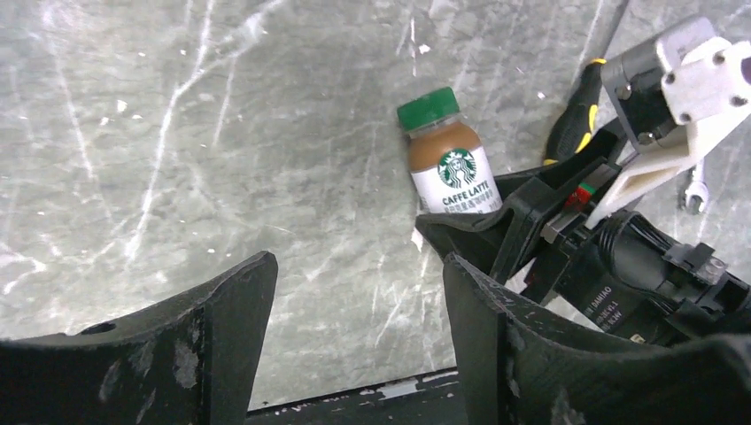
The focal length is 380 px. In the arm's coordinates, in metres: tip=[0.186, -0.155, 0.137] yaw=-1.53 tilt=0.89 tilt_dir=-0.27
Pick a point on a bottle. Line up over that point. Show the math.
Bottle: at (449, 166)
Going straight down, the gripper lands at: (302, 229)
Error right in the image: about 0.084 m
Error up in the image: about 0.044 m
Image right, in the arm's axes = (cos(yaw), sin(yaw)) = (cos(-1.53), sin(-1.53)) = (0.041, -0.999)
Image up, in the arm's axes = (-sin(yaw), cos(yaw)) = (0.999, 0.041)
Move = error right * image right + error up * image up = 0.084 * (0.041, -0.999) + 0.044 * (0.999, 0.041) = (0.047, -0.082) m
New position = tip + move = (0.186, -0.155) + (0.047, -0.082) = (0.233, -0.237) m
Length of the move = sqrt(0.047^2 + (-0.082)^2) = 0.095 m
Lined up to begin with (within 0.02 m)? 0.095 >= 0.02, so no
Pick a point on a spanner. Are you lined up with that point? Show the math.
Spanner: at (697, 190)
Going straight down, the gripper lands at: (302, 229)
Error right in the image: about 0.396 m
Error up in the image: about 0.031 m
Image right, in the arm's axes = (cos(yaw), sin(yaw)) = (cos(-1.53), sin(-1.53)) = (0.041, -0.999)
Image up, in the arm's axes = (-sin(yaw), cos(yaw)) = (0.999, 0.041)
Move = error right * image right + error up * image up = 0.396 * (0.041, -0.999) + 0.031 * (0.999, 0.041) = (0.047, -0.394) m
New position = tip + move = (0.186, -0.155) + (0.047, -0.394) = (0.233, -0.549) m
Length of the move = sqrt(0.047^2 + (-0.394)^2) = 0.397 m
Lined up (within 0.02 m)? 0.397 >= 0.02, so no
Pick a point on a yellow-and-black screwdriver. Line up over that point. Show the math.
Yellow-and-black screwdriver: at (569, 137)
Going straight down, the gripper lands at: (302, 229)
Error right in the image: about 0.205 m
Error up in the image: about 0.071 m
Image right, in the arm's axes = (cos(yaw), sin(yaw)) = (cos(-1.53), sin(-1.53)) = (0.041, -0.999)
Image up, in the arm's axes = (-sin(yaw), cos(yaw)) = (0.999, 0.041)
Move = error right * image right + error up * image up = 0.205 * (0.041, -0.999) + 0.071 * (0.999, 0.041) = (0.079, -0.202) m
New position = tip + move = (0.186, -0.155) + (0.079, -0.202) = (0.265, -0.357) m
Length of the move = sqrt(0.079^2 + (-0.202)^2) = 0.217 m
Lined up to begin with (within 0.02 m)? 0.217 >= 0.02, so no
